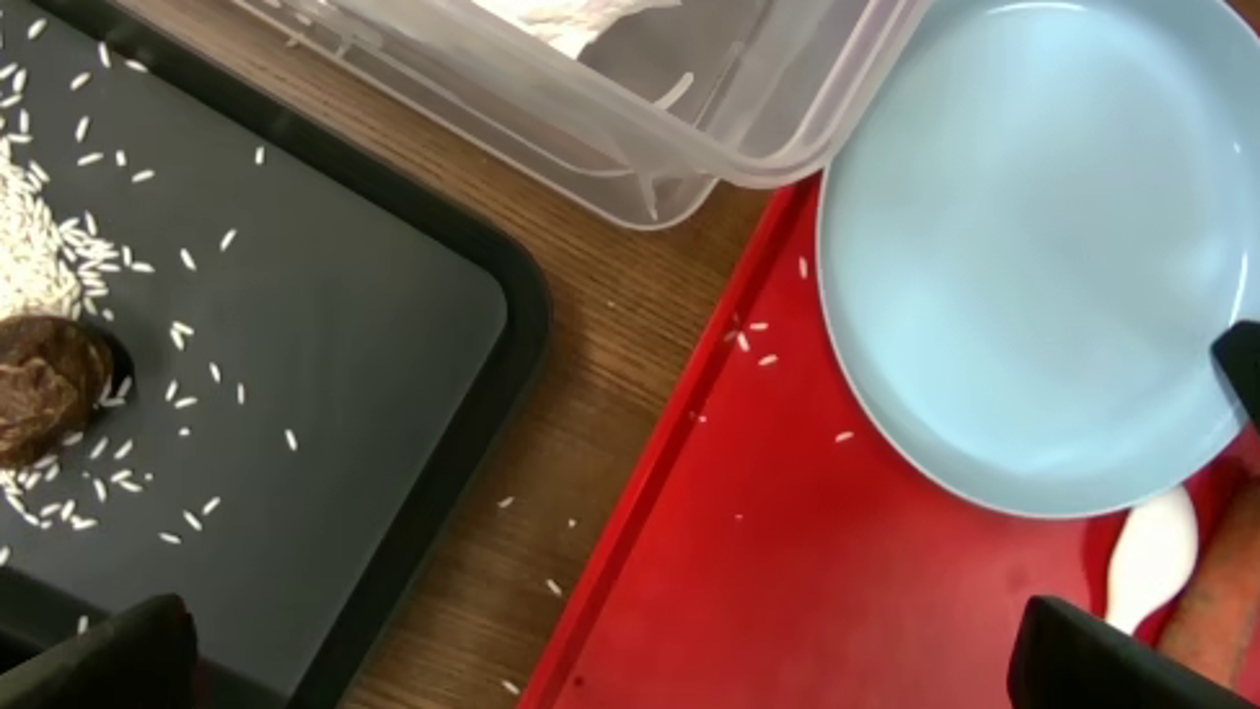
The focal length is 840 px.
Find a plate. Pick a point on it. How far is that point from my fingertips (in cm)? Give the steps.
Where the fingertips would meet: pixel (602, 642), depth ≈ 9.5 cm
Plate: pixel (1067, 226), depth ≈ 29.1 cm
Ahead = object depth − fingertip depth = 29.1 − 9.5 = 19.6 cm
Right of the fingertips ≈ 16.0 cm
Down from the fingertips ≈ -7.5 cm
Distance = √(ahead² + right² + down²) = √(19.6² + 16.0² + (-7.5)²) = 26.4 cm
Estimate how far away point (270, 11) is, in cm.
24.5
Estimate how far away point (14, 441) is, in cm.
21.5
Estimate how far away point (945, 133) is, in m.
0.280
